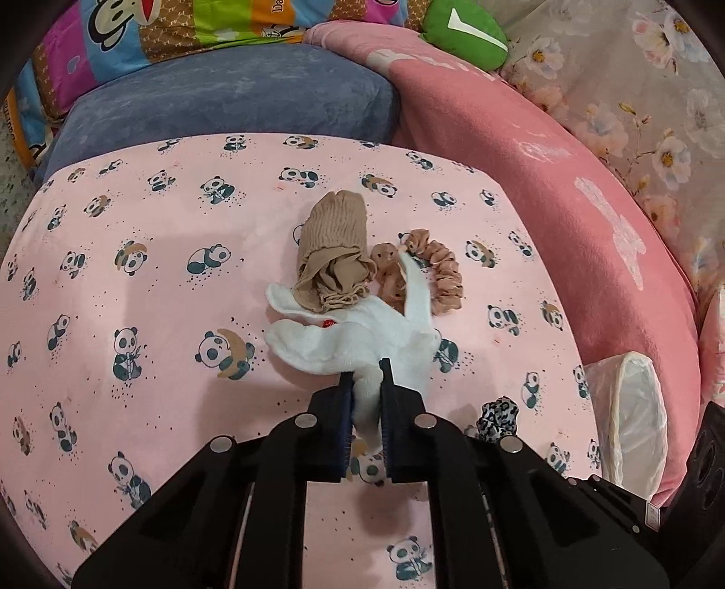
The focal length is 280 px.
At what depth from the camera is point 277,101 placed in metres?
0.364

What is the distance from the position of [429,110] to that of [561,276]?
37.6 centimetres

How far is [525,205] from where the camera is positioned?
0.370 m

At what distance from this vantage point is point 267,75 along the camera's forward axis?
371 millimetres

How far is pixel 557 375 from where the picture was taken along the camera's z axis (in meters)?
0.207

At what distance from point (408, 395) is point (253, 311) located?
113 millimetres

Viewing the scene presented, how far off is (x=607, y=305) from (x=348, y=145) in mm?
423

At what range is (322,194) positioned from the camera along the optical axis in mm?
224

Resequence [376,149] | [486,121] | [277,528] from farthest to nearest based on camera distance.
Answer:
[486,121], [376,149], [277,528]

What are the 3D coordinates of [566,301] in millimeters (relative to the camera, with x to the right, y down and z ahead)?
(315, 6, 365)

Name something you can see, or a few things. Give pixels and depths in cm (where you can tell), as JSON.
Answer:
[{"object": "tan scrunchie", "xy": [442, 277], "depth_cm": 20.3}, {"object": "beige stocking", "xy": [338, 254], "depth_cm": 16.1}, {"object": "white sock", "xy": [358, 338], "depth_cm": 13.1}, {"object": "panda-print sheet", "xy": [136, 272], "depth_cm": 14.9}, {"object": "white liner", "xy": [635, 408]}]

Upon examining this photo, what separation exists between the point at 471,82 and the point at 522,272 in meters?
0.525

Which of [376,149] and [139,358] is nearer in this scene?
[139,358]

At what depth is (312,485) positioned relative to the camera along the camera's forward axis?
0.412ft

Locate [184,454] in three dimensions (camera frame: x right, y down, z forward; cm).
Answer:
(-10.3, 8.7, 11.2)

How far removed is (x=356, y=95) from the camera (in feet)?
1.441

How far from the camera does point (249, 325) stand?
15.8 cm

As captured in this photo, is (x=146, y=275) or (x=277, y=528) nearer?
(x=277, y=528)
